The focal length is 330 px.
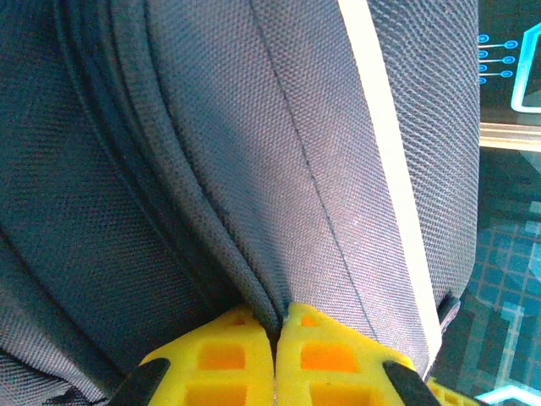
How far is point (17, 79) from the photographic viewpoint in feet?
0.216

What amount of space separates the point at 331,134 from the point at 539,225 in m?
0.778

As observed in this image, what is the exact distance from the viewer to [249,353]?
0.216 feet

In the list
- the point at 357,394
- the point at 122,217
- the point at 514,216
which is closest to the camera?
the point at 357,394

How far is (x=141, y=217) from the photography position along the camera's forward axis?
78 millimetres

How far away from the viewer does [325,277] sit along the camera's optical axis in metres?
0.102

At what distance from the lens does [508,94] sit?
621 mm

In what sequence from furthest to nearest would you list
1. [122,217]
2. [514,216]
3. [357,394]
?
[514,216]
[122,217]
[357,394]

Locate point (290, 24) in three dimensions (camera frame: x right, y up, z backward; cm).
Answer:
(0.4, 3.9, -7.1)

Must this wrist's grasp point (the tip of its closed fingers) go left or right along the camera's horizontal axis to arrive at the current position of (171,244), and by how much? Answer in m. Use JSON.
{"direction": "left", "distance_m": 0.026}

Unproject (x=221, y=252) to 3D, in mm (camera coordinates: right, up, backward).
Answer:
(-11, -11, -76)

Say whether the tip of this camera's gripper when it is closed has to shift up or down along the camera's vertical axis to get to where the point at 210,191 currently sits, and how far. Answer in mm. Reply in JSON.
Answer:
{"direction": "up", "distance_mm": 37}

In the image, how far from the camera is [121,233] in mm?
79

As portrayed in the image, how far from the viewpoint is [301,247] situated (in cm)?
9.5

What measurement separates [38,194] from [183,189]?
37 mm

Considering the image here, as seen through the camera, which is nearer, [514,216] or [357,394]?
[357,394]

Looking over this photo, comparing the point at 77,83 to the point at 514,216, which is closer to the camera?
the point at 77,83

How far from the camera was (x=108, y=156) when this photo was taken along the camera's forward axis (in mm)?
73

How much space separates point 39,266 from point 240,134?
0.184ft

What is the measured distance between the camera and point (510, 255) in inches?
26.20

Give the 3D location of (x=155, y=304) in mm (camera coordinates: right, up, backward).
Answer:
(-30, -26, -85)

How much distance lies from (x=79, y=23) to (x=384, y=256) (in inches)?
4.08

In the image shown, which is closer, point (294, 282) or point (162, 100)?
point (162, 100)

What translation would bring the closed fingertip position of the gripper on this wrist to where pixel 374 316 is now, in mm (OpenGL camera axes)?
(36, -7, -24)

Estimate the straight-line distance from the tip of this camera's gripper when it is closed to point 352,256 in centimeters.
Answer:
3.2

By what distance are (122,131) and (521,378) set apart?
80.5 cm
